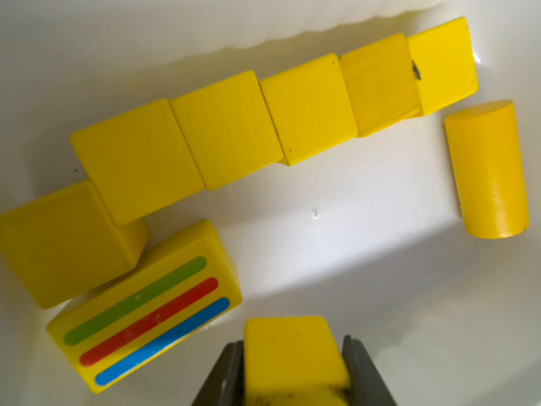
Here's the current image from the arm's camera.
If you cut the picture in two and binned the half without the yellow cylinder at pixel (x=482, y=131), which half, left or right, did you bin? Answer: left
Suppose the image were accidentally flipped horizontally. Would the yellow cylinder at pixel (x=482, y=131) then show up to the left or right of the small yellow block at pixel (x=222, y=114)? Answer: left
